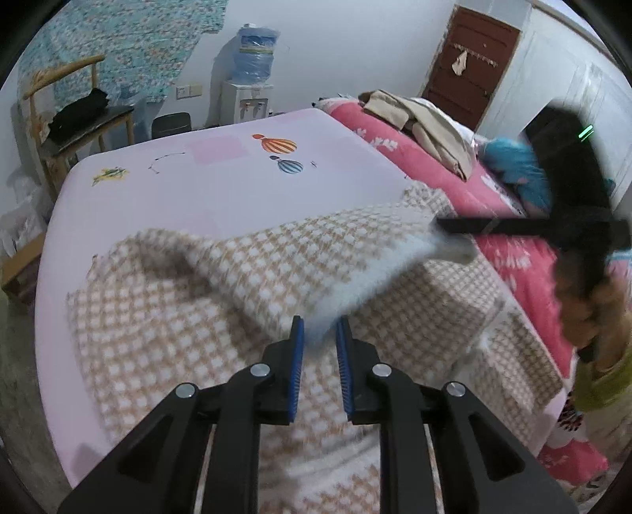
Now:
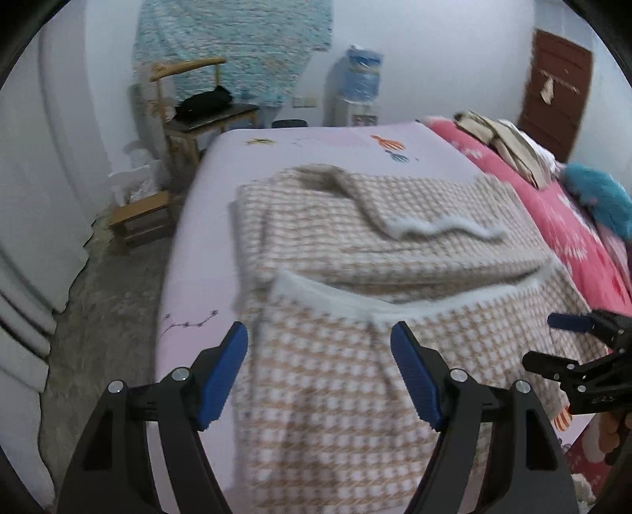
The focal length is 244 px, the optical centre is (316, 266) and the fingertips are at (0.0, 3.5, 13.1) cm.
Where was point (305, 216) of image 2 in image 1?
[149, 363]
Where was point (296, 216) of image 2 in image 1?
[137, 363]
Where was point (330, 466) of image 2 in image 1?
out of view
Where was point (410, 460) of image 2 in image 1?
out of view
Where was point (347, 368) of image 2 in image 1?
out of view
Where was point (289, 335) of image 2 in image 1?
out of view
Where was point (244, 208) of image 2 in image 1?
[77, 341]
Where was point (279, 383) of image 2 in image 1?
out of view
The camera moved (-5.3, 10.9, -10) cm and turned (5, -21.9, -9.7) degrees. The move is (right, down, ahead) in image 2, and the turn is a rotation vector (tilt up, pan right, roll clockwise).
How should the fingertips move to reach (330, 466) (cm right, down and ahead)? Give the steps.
Match in image 1: out of view, so can't triangulate
Depth ≈ 12.3 cm
Right of the camera ≈ 1.0 cm
Down from the camera ≈ 13.4 cm
Offset = (right, down, depth) − fingertips = (1.0, 13.4, 12.3) − (0.0, 3.5, 13.1) = (1.0, 9.9, -0.8) cm
Would closing now pinch that exact spot? no
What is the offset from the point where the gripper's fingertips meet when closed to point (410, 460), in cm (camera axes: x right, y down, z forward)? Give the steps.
Match in image 1: out of view, so can't triangulate
Depth ≈ 12.4 cm
Right of the camera ≈ 6.8 cm
Down from the camera ≈ 13.9 cm
Offset = (right, down, depth) − fingertips = (6.8, 13.9, 12.4) − (0.0, 3.5, 13.1) = (6.8, 10.4, -0.7) cm
Would closing now pinch that exact spot? no
